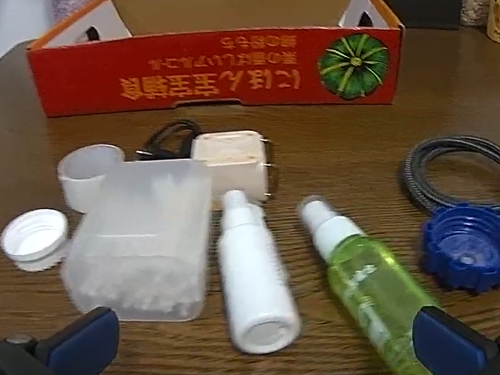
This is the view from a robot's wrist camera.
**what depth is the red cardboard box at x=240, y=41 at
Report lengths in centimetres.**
36.2 centimetres

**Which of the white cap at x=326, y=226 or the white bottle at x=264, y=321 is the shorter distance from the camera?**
the white bottle

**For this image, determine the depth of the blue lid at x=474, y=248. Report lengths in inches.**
9.3 inches

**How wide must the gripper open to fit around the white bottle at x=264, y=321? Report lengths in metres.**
0.028 metres

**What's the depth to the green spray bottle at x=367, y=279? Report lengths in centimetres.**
19.7 centimetres

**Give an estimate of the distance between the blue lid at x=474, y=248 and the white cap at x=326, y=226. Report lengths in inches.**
3.4 inches

